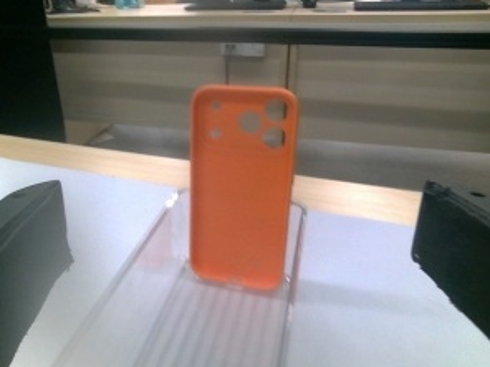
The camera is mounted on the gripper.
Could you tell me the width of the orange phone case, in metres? Around 0.074 m
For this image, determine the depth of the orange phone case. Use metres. Around 0.253 m
